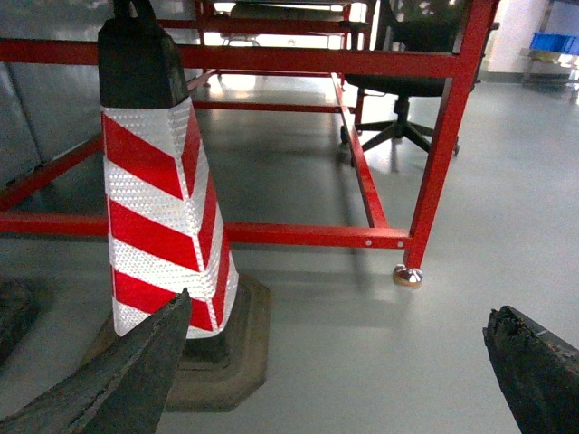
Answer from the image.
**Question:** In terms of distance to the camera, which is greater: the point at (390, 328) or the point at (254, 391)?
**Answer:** The point at (390, 328)

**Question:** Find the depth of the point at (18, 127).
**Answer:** Approximately 50.5 inches

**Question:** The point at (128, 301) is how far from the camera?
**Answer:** Approximately 25.4 inches

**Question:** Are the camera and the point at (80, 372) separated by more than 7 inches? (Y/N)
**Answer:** N

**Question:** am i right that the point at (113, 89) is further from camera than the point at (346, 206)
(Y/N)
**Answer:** N

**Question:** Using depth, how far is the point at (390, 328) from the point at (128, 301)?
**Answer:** Approximately 22.7 inches

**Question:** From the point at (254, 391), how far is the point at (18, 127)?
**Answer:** Approximately 49.9 inches

